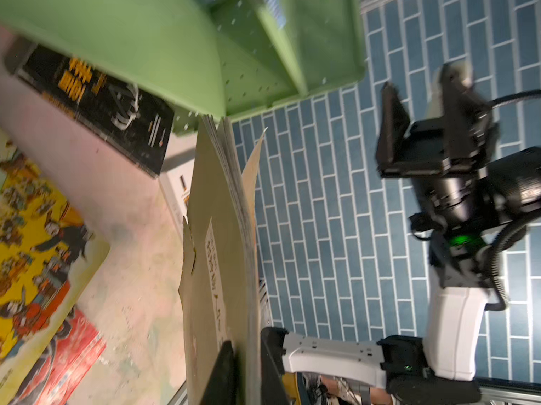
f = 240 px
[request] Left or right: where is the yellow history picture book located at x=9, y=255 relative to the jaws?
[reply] left
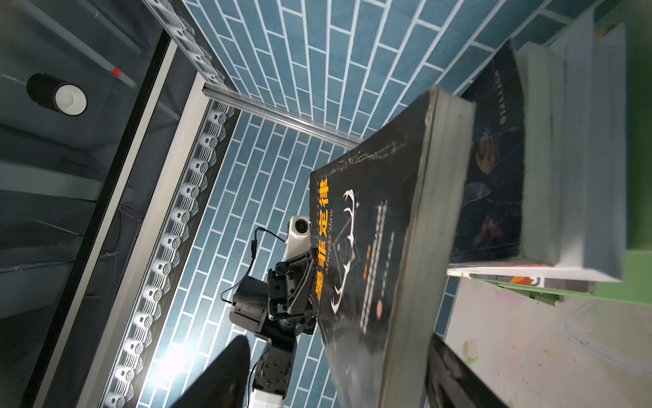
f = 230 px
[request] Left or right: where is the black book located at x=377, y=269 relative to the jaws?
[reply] right
